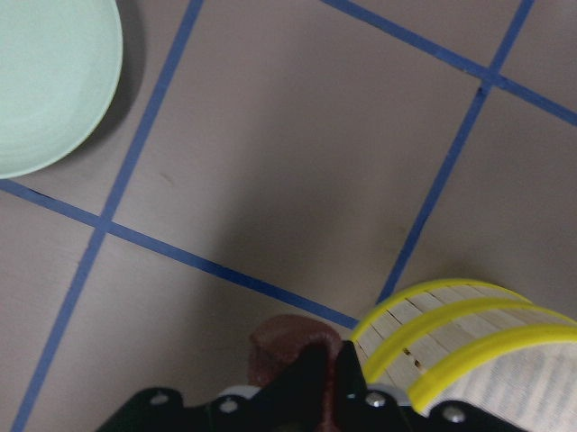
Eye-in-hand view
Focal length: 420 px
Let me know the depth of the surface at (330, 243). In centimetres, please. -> 35.4 centimetres
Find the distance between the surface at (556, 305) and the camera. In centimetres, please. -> 37.4 centimetres
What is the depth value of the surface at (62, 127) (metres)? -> 0.324 metres
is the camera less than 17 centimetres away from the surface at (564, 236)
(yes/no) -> no
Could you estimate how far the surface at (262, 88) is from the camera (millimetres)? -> 338 millimetres
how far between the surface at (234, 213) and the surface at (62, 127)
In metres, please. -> 0.149 metres
